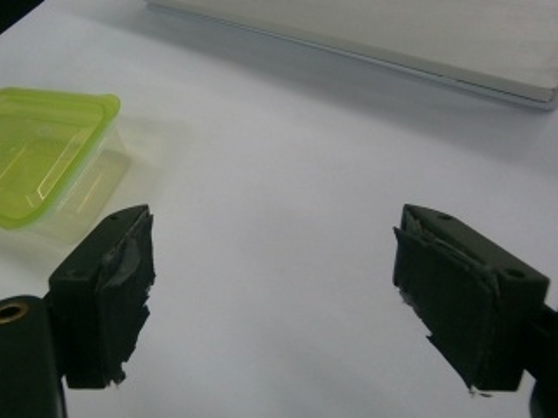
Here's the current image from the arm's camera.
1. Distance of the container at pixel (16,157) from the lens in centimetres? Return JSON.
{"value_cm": 27.3}
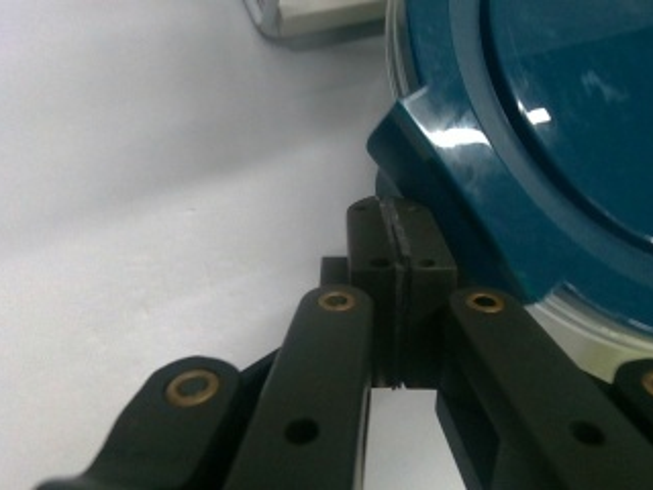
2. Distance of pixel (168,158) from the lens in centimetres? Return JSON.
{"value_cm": 14.8}
